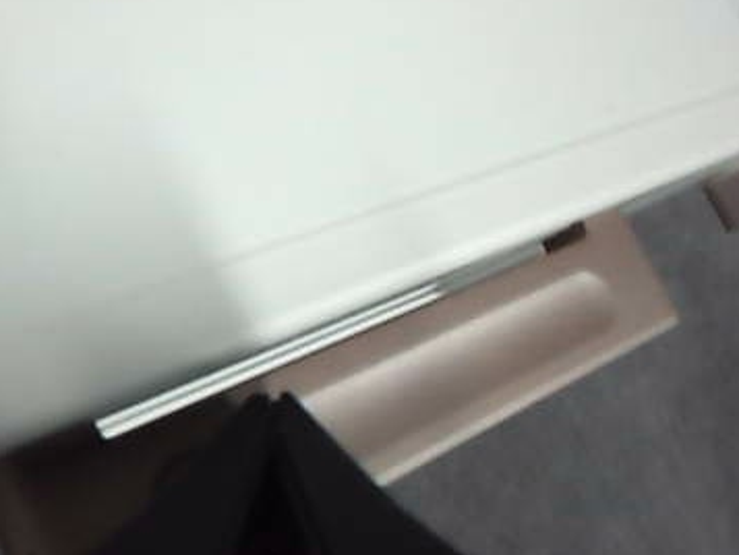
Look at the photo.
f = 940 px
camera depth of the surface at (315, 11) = 13.6 centimeters
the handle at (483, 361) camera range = 16.5 centimeters
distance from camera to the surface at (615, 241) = 18.9 centimeters
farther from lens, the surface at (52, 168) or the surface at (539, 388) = The surface at (539, 388)
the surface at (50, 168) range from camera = 11.4 centimeters
